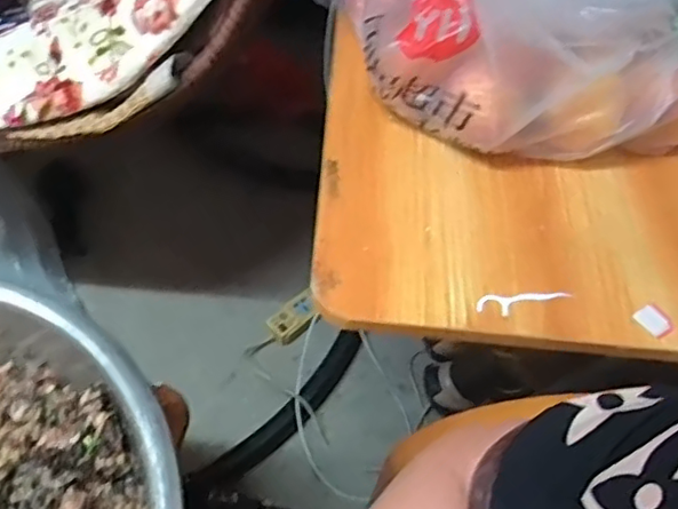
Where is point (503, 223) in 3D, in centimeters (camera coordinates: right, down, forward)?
(13.3, -2.5, 51.8)

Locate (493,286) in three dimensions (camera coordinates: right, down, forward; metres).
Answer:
(0.116, 0.023, 0.484)

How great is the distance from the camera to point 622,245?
0.520 metres

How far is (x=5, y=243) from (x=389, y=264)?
92.0 cm

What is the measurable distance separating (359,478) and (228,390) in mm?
261

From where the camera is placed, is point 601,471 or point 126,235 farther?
point 126,235

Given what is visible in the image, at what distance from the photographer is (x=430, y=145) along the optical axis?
22.19 inches

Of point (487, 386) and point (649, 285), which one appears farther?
point (487, 386)

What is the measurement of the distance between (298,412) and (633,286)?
687 mm

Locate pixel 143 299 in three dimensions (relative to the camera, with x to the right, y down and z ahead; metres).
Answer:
(-0.358, 0.080, 1.172)

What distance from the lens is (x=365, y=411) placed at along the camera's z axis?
111.6 cm

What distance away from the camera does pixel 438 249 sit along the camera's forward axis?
493 mm

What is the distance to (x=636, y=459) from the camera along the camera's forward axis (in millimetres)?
250

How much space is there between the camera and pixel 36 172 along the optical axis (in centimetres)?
118.2

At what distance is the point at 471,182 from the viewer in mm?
540

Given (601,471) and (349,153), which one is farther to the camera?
(349,153)

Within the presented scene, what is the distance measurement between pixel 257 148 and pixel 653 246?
1.096 m

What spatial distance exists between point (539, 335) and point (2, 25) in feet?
2.228

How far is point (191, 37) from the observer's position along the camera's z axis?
0.660m

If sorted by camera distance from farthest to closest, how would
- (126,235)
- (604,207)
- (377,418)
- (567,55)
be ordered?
(126,235) > (377,418) > (604,207) > (567,55)

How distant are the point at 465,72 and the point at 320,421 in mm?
707

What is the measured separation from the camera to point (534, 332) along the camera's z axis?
1.491 feet

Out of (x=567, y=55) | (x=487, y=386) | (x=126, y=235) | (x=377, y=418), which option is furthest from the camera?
(x=126, y=235)
